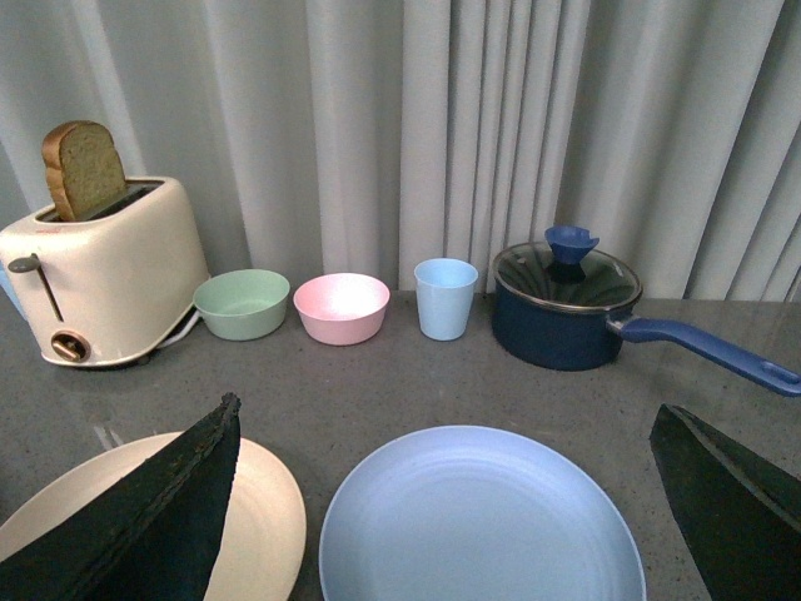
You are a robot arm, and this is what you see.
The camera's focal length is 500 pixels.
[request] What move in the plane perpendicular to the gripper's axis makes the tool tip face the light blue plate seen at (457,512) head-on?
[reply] You'd go 1.5 inches to the right and 10.8 inches down.
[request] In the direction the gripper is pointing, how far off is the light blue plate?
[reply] Roughly 7.4 inches ahead of the tips.
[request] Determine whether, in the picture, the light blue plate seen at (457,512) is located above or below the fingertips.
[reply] The light blue plate seen at (457,512) appears below the fingertips in the picture.
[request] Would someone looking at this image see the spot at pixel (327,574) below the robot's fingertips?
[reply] Yes.
